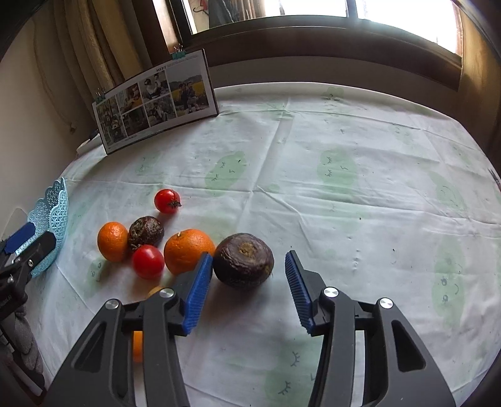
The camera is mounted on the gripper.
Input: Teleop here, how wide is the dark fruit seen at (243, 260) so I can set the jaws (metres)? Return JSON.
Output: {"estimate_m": 0.039}
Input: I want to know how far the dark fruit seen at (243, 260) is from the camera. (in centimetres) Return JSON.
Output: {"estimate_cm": 11.6}
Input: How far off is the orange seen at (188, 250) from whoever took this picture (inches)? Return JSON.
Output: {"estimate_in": 4.8}
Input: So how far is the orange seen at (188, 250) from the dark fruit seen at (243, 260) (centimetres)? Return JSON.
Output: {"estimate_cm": 3.8}
